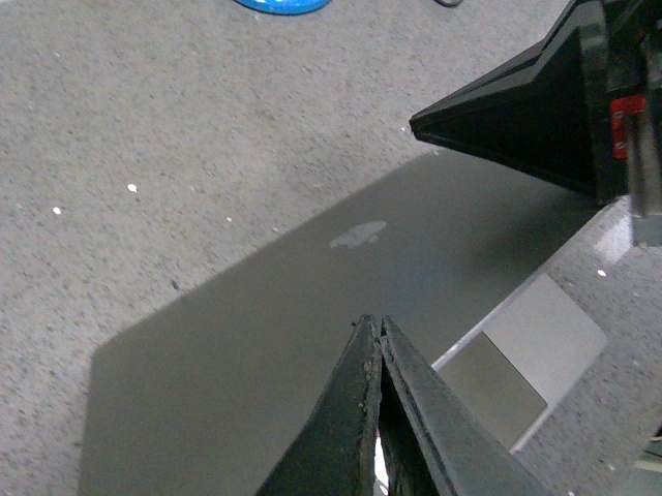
what is distance of the surface at (175, 86) to the camera
15 inches

Report the depth value at the surface at (537, 154).
6 inches

What's the additional depth of the surface at (604, 381) compared with the surface at (476, 455)?
10 inches

Which is closer to the camera if you compare the surface at (351, 17) and the surface at (591, 120)?
the surface at (591, 120)

Please tell me the depth of the surface at (388, 144) as seen from the camera.
15 inches

Judging from the image, how far is the surface at (591, 120) from the surface at (175, 86)?
14 inches

